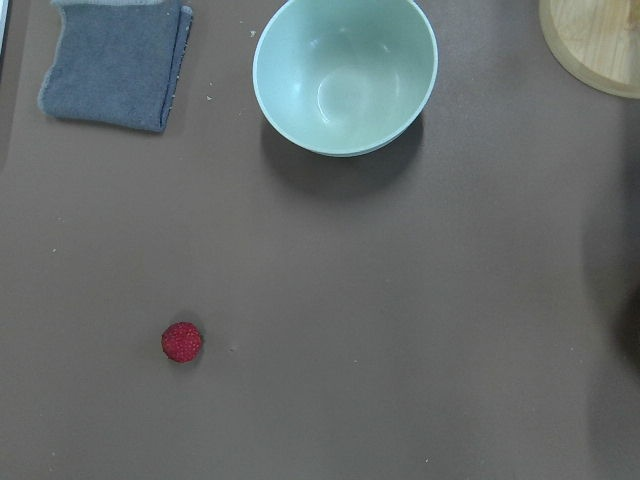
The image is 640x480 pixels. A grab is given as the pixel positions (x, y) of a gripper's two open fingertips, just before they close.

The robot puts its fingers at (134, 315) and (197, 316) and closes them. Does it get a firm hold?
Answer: No

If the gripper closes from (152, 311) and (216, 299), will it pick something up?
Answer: No

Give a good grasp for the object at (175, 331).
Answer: [[182, 309], [192, 372]]

